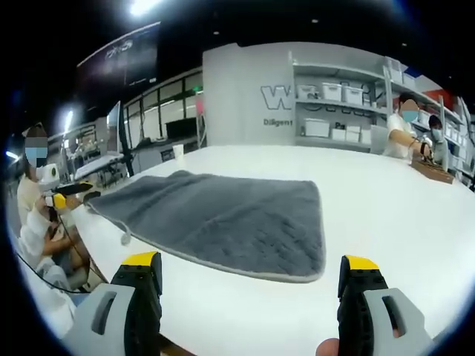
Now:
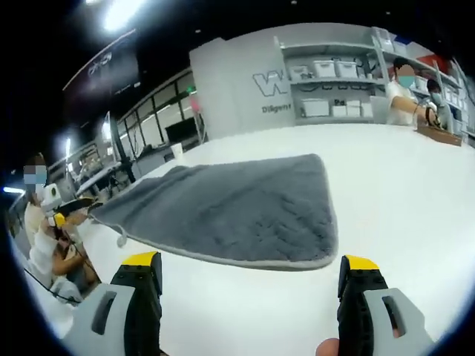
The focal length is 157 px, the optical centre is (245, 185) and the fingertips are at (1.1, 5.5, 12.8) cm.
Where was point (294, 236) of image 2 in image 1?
[291, 256]
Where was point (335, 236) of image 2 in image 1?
[323, 259]
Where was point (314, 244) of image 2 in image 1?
[307, 264]
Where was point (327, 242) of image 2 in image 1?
[317, 264]
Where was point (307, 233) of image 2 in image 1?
[302, 255]
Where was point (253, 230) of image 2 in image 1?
[258, 247]
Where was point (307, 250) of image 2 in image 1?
[301, 268]
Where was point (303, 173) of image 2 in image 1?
[302, 200]
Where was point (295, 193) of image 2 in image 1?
[294, 218]
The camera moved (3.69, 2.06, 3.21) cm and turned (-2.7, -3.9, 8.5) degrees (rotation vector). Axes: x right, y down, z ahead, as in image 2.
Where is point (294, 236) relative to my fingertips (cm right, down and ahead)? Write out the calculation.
Match in image 1: (291, 256)
Lens distortion: too large to triangulate
Depth: about 16.6 cm
Right of the camera: about 5.5 cm
Down from the camera: about 5.9 cm
Offset = (right, down, depth) - fingertips = (5.5, 5.9, 16.6) - (1.1, 5.5, 12.8) = (4.4, 0.4, 3.8) cm
Between the fingers? no
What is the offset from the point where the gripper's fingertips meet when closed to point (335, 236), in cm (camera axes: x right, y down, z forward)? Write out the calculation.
Match in image 1: (323, 259)
Lens distortion: too large to triangulate
Depth: about 14.7 cm
Right of the camera: about 9.8 cm
Down from the camera: about 5.6 cm
Offset = (right, down, depth) - fingertips = (9.8, 5.6, 14.7) - (1.1, 5.5, 12.8) = (8.7, 0.1, 1.9) cm
Between the fingers? no
